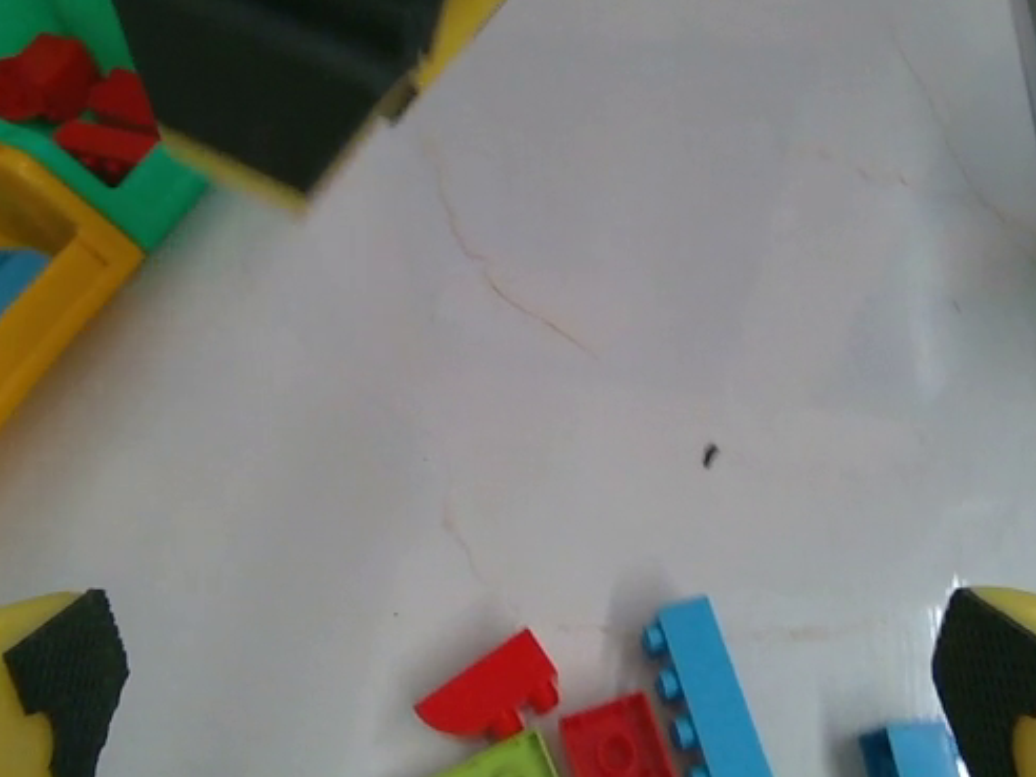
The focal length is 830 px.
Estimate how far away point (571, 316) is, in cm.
39.6
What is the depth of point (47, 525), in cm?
35.7
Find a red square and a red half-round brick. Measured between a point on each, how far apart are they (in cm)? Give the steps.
Red square: at (618, 752), depth ≈ 27.8 cm
Red half-round brick: at (491, 685), depth ≈ 28.3 cm
Gap across the image ≈ 4.8 cm
Depth gap = 28.3 − 27.8 = 0.5 cm
Distance = √(gap across the image² + depth gap²) = √(4.8² + 0.5²) = 4.8 cm
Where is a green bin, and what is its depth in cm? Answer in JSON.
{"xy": [161, 201], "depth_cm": 40.6}
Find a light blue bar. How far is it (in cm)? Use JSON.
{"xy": [712, 698], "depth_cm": 27.5}
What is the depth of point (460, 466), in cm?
35.9
